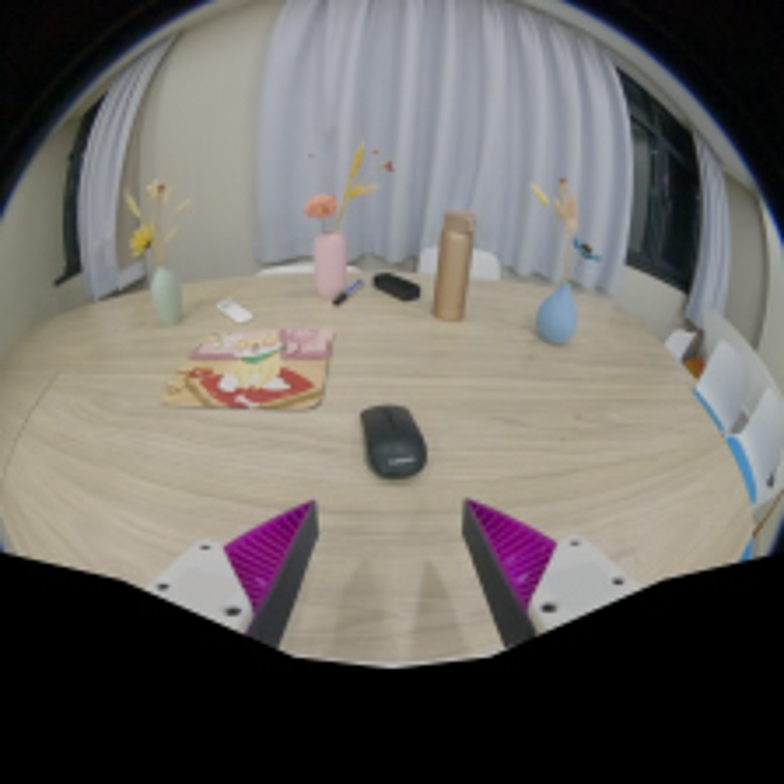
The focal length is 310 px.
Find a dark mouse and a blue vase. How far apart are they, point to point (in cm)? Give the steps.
Dark mouse: at (393, 439), depth ≈ 29.4 cm
Blue vase: at (558, 316), depth ≈ 50.6 cm
Gap in the image plane ≈ 36.3 cm
Depth gap = 50.6 - 29.4 = 21.2 cm
Total distance = sqrt(gap in the image plane^2 + depth gap^2) = sqrt(36.3^2 + 21.2^2) = 42.0 cm
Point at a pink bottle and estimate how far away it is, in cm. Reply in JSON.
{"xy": [327, 250], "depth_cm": 57.2}
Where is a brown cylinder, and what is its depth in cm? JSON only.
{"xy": [456, 250], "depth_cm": 50.0}
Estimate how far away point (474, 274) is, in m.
1.18
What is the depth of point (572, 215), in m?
0.36
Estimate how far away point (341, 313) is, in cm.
59.1
